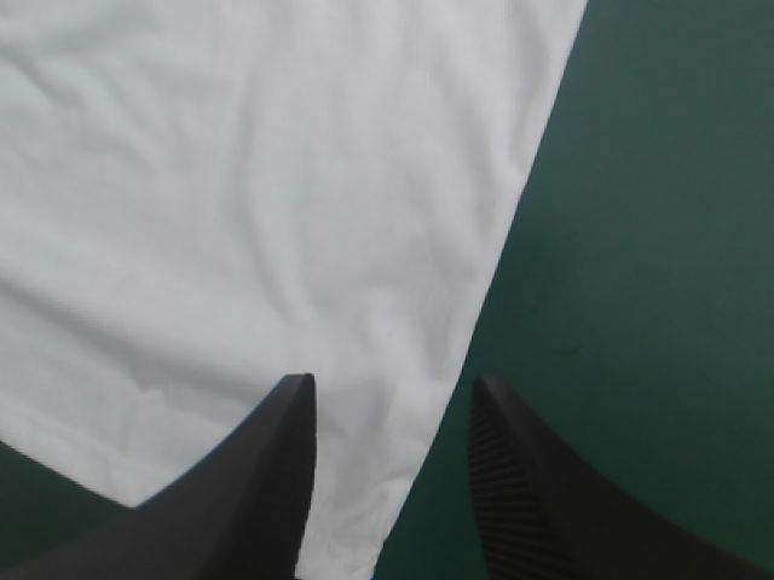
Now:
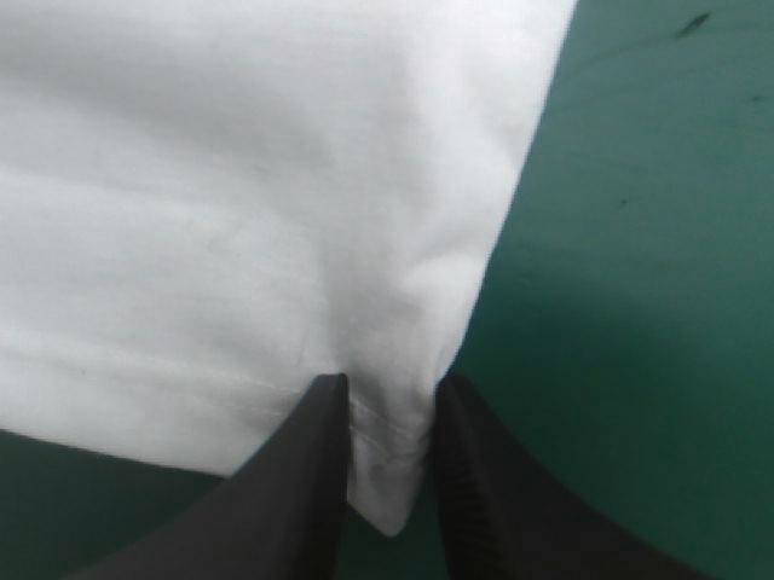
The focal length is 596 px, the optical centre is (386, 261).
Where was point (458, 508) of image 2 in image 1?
on the gripper
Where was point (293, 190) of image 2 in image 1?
[332, 457]
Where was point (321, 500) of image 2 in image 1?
on the gripper
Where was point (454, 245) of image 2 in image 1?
[396, 489]
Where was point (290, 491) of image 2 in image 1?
on the gripper
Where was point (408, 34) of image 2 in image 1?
[382, 409]
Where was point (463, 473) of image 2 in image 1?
on the gripper
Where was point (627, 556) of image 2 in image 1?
on the gripper
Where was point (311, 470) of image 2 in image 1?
on the gripper
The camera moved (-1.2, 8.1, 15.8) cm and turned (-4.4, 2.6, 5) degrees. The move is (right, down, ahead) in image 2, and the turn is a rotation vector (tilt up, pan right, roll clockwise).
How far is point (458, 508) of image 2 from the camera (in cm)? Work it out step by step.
Same point in image 1: it moves with the camera, so can't triangulate
Estimated depth ~ 9.5 cm
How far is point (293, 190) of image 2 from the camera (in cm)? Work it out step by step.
Same point in image 1: (332, 457)
Lens distortion: small
Without the rotation = (332, 457) rotated by (4.4, -2.6, -5) degrees = (321, 413)
Parallax in y = 413 - 190 = 223 px
Pixels from centre = 413 - 261 = 152 px
Depth = (focal length * move down - pixels from centre * move ahead) / parallax = (596 * 8.1 - 152 * 15.8) / 223 = (4827.6 - 2401.6) / 223 = 2426 / 223 = 10.9 cm
